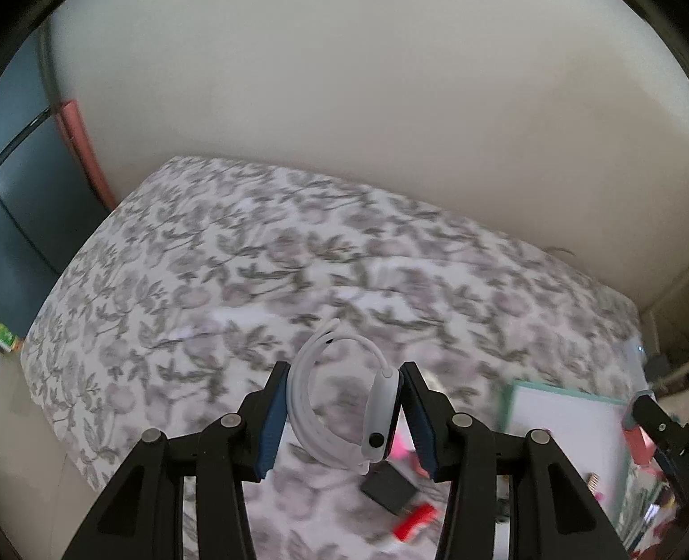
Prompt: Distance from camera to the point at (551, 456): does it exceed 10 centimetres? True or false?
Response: False.

